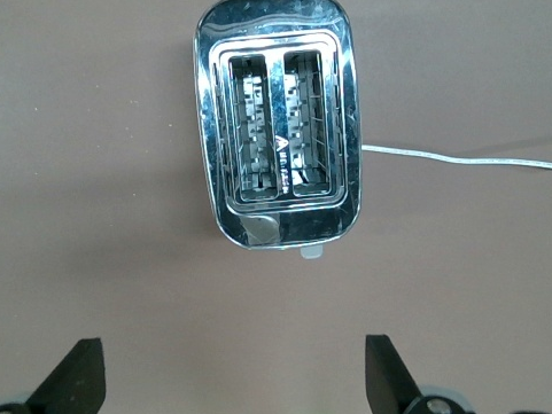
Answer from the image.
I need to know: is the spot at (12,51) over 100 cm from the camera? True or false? False.
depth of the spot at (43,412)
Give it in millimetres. Approximately 115 mm.
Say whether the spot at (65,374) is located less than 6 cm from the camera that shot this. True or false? False.
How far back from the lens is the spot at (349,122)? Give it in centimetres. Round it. Approximately 43 cm.
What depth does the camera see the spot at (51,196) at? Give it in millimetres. Approximately 605 mm.
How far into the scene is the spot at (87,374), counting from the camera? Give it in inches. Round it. Approximately 5 in.
